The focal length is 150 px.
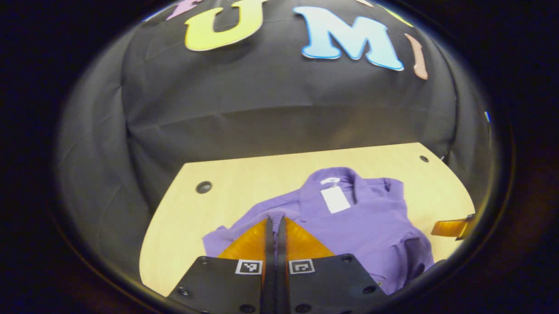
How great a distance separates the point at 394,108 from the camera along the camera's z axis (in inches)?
17.98

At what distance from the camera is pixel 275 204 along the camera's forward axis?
324 millimetres

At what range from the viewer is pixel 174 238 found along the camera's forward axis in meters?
0.245

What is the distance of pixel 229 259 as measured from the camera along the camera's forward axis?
2.49 inches

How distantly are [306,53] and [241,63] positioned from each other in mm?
208

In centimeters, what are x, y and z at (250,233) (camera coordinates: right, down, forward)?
(-2.4, 7.2, 10.4)

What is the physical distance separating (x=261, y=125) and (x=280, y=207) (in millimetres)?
310

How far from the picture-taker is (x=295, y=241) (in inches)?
3.63

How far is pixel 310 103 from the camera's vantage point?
444 millimetres

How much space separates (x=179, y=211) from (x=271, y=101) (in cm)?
48.0

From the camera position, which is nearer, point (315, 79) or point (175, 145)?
point (315, 79)

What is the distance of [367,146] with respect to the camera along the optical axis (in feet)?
1.874

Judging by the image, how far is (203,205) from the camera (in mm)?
356

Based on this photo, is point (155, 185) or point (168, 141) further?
point (155, 185)

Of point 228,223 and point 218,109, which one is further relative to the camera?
point 218,109

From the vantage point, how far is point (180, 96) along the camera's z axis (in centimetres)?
42.3

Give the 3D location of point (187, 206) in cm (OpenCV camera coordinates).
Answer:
(-27.3, 16.7, 35.0)

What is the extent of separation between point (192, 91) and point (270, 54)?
1.035 ft

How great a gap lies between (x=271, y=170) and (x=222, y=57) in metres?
0.471

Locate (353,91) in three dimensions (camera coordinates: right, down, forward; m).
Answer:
(0.262, -0.260, 0.418)

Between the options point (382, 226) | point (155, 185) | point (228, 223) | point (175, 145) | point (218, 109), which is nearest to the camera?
point (382, 226)

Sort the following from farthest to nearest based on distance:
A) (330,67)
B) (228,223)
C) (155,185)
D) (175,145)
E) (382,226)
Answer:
(155,185) > (175,145) > (330,67) > (228,223) > (382,226)

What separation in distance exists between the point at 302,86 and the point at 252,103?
17.1 cm
